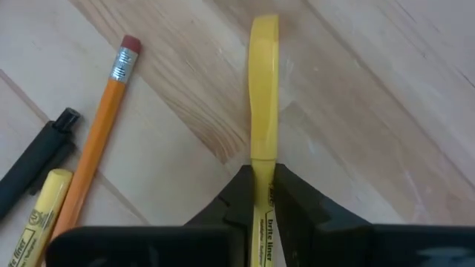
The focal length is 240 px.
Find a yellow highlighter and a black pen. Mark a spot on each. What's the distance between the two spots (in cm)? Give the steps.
Yellow highlighter: pixel (264, 88), depth ≈ 9.2 cm
Black pen: pixel (33, 167), depth ≈ 9.3 cm
Offset in the image plane ≈ 9.5 cm
Depth offset = 9.3 - 9.2 = 0.1 cm
Total distance = √(offset in the image plane² + depth offset²) = √(9.5² + 0.1²) = 9.5 cm
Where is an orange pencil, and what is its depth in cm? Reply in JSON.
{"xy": [100, 133], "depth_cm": 9.4}
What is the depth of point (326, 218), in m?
0.062
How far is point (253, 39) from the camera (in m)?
0.091
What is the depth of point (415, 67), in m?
0.098
